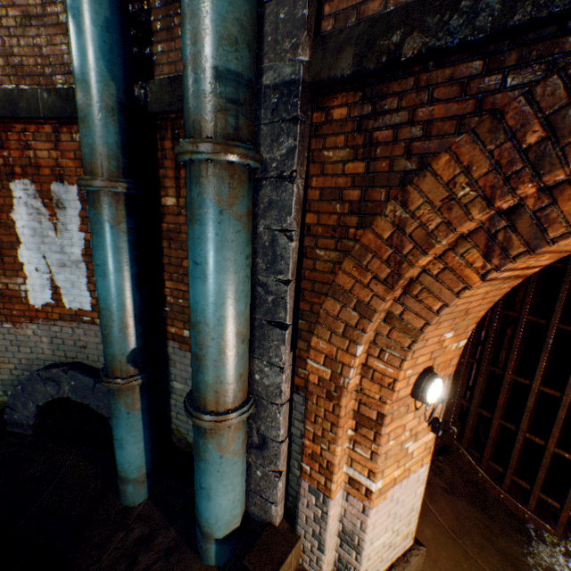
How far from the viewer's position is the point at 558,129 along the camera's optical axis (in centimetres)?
122

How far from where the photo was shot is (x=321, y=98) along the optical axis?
208 centimetres

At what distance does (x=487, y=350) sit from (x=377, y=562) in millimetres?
2966

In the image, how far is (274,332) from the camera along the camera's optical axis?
2.46 metres

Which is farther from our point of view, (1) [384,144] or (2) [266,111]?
(2) [266,111]

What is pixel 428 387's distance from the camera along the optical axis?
2.16 meters

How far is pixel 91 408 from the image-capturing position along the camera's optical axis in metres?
3.93

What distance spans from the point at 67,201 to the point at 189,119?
244 centimetres

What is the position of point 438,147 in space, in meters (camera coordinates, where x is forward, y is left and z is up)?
(1.67, -0.89, 0.80)

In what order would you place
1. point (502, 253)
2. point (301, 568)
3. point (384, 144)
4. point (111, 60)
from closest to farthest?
point (502, 253) < point (384, 144) < point (111, 60) < point (301, 568)

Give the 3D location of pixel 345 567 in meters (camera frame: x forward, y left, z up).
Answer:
(2.71, -0.57, -2.68)

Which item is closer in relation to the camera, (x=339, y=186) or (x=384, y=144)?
(x=384, y=144)

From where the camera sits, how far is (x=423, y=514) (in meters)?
3.70

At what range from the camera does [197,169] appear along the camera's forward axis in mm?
2021

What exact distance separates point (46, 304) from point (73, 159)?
1944 mm

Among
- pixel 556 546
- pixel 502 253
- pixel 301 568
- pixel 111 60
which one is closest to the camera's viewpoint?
pixel 502 253

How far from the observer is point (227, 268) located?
86.4 inches

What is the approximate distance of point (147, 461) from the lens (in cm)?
341

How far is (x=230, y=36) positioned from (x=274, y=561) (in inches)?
165

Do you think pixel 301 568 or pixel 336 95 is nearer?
pixel 336 95

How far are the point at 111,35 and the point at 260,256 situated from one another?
220 centimetres

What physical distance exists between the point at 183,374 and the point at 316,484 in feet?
6.26

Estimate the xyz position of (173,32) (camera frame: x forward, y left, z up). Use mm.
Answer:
(2619, 1027, 2320)
